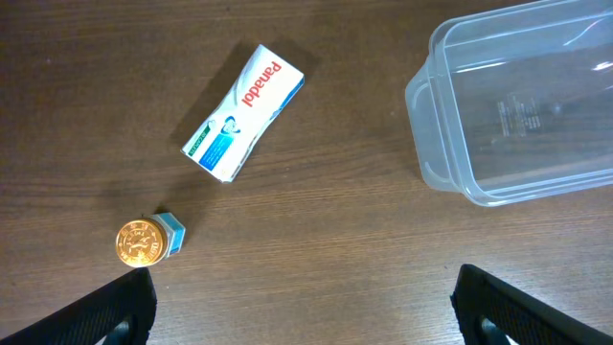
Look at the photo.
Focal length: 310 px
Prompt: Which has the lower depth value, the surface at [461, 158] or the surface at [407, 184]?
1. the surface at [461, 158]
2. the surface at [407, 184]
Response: 1. the surface at [461, 158]

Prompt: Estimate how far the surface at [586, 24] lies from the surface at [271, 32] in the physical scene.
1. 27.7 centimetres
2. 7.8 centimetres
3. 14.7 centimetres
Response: 1. 27.7 centimetres

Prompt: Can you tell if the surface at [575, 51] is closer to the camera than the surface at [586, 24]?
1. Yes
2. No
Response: 2. No

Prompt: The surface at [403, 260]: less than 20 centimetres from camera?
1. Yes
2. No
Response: 2. No

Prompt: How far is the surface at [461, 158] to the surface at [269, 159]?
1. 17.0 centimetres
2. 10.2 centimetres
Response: 1. 17.0 centimetres

